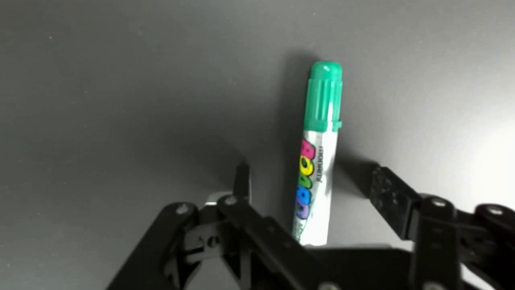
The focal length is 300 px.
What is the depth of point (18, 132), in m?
0.165
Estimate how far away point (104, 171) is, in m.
0.169
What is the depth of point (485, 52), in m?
0.147
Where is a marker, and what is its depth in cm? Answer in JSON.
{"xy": [322, 123], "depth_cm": 14.4}
